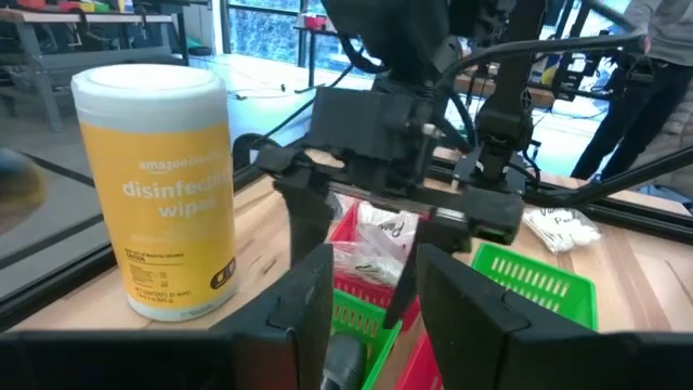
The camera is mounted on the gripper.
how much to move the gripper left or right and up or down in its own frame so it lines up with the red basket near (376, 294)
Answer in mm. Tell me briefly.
It's 14mm right and 131mm down.
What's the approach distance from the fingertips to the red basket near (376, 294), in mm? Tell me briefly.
About 168mm, forward only.
